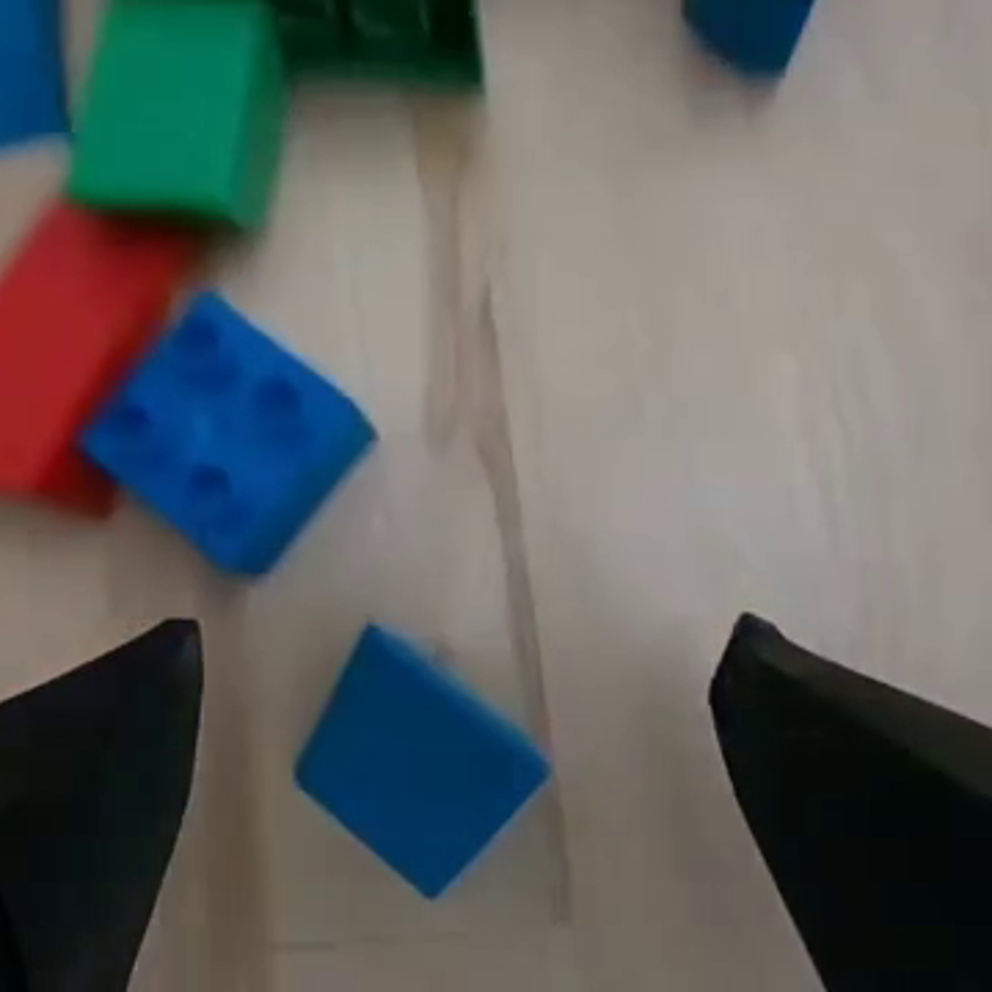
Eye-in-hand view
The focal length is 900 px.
1. If I'm facing the camera, should I look to my right or left of the small blue block located at (422, 759) to find the red bar?
Options: right | left
right
2. If you slide a card upward over the picture from the bottom, which of the small blue block located at (422, 759) or the studded blue block located at (221, 431) disappears sooner?
Options: the small blue block | the studded blue block
the small blue block
3. Which side edge, right or left, could the red bar reach only after the longer sideways trip?
Options: right | left
right
4. After rotating the photo 90 degrees counterclockwise, is the studded blue block located at (221, 431) lower or higher than the small blue block located at (422, 759)?
Options: higher | lower
lower
5. Which side edge of the image, left or right, would the studded blue block located at (221, 431) reach if pushed sideways along the longest route out?
Options: left | right
right
6. Ranked by vertical place in the image, with rank 1 nearest the top edge, which of the small blue block located at (422, 759) or the red bar has the lower-numbered rank?
Options: the small blue block | the red bar
the red bar
